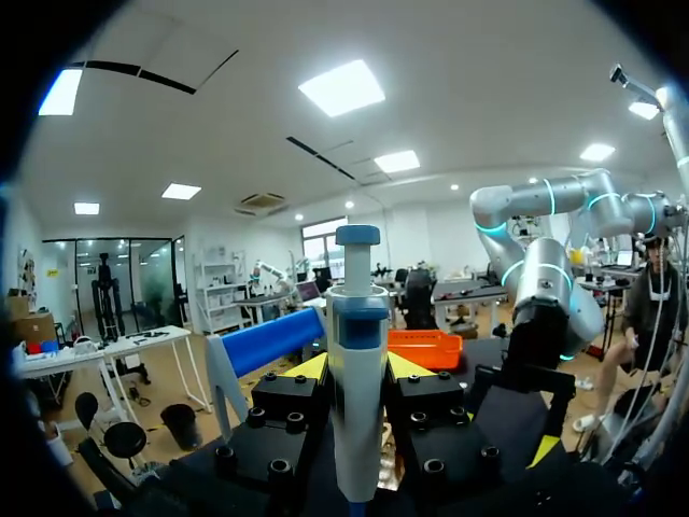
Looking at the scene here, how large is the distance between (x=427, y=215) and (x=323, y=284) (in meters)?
3.018

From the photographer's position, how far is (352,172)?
3.516 meters

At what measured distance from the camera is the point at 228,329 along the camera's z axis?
4.133 metres

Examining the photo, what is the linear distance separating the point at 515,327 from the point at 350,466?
20.8 centimetres

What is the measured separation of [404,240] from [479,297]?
3807 mm

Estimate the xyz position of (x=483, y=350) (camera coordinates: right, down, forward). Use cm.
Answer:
(47.5, 30.0, 72.0)

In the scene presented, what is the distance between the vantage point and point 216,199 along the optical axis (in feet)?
11.534

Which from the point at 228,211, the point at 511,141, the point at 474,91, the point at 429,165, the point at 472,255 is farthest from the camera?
the point at 472,255

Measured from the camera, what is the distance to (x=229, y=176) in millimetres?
2785

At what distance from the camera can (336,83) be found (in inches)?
54.24

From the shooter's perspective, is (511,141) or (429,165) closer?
(511,141)

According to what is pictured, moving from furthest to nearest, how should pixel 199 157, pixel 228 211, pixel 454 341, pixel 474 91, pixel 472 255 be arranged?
pixel 472 255, pixel 228 211, pixel 199 157, pixel 474 91, pixel 454 341

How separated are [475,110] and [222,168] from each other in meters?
3.228

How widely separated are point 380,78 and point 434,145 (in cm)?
155.7

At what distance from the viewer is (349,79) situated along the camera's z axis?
1.340 m

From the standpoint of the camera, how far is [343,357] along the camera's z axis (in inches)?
3.07

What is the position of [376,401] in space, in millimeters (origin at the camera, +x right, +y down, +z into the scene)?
(8, 52, 79)

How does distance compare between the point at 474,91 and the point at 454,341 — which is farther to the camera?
the point at 474,91

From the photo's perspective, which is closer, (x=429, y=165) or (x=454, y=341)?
(x=454, y=341)

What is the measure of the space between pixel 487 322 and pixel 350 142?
129.35 inches

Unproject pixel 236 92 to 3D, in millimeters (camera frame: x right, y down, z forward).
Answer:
(-999, -1484, 1269)

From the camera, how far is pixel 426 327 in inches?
69.78

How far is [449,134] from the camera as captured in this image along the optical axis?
7.773 ft
